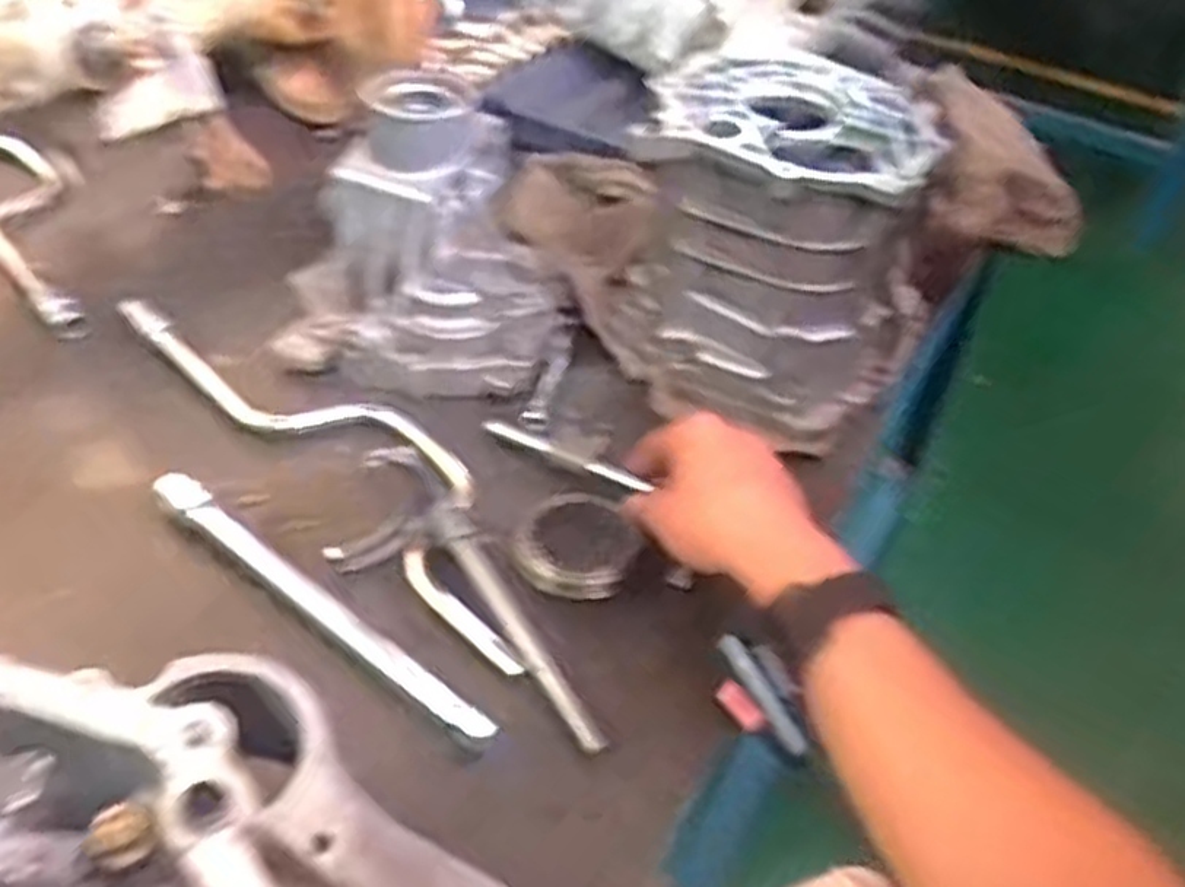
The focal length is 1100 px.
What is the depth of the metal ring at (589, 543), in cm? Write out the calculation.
Edges: (510, 545), (643, 545)
Physical size ≈ 7.9 cm
Apparent size = 643 − 510 = 133 px
Distance from the camera = focal length × physical size / apparent size = 1100 × 7.9 / 133 = 65.3 cm
